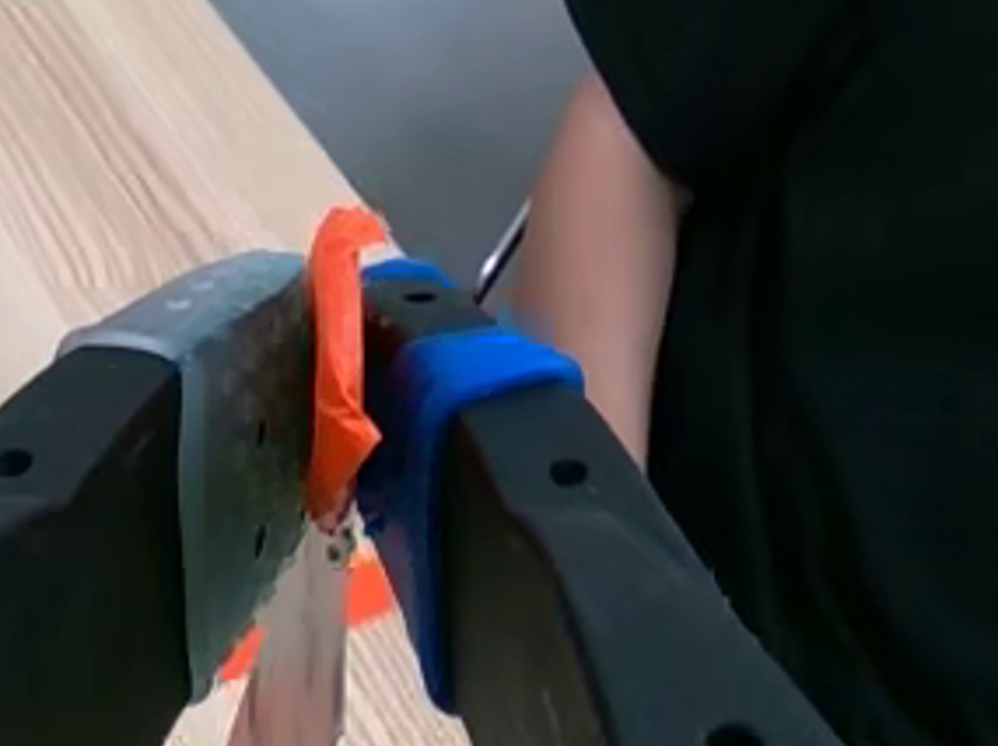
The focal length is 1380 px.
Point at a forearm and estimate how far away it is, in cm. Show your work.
Position in the image: (600, 225)
Opposite edges: (522, 255), (671, 277)
Size in pixels = √((671 - 522)² + (277 - 255)²) = 151 px
Real size ≈ 8.0 cm
Distance = focal length × real size / size in pixels = 1380 × 8.0 / 151 = 73.1 cm
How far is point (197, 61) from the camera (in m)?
0.616
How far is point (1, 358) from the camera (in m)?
0.457
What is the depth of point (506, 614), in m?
0.087
